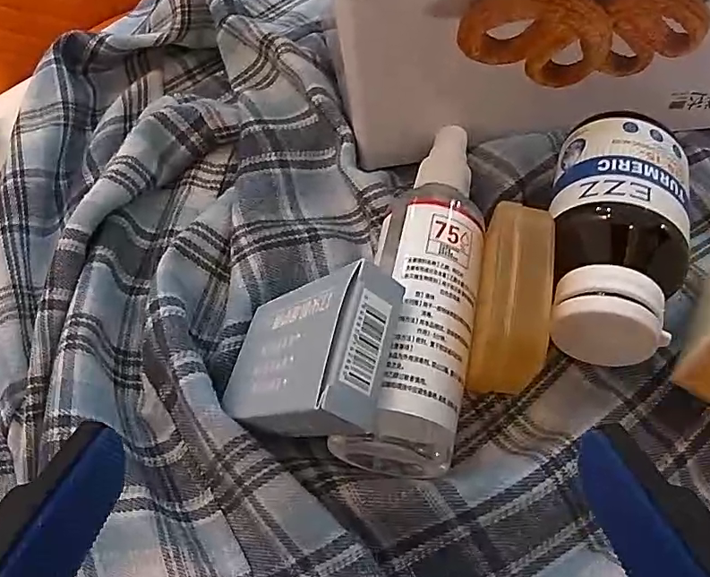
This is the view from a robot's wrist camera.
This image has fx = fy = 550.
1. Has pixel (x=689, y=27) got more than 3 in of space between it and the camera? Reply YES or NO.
YES.
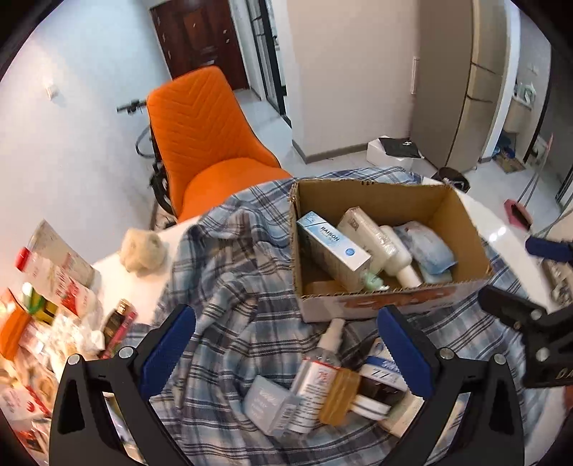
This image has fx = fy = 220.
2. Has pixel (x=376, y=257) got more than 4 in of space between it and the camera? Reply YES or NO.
YES.
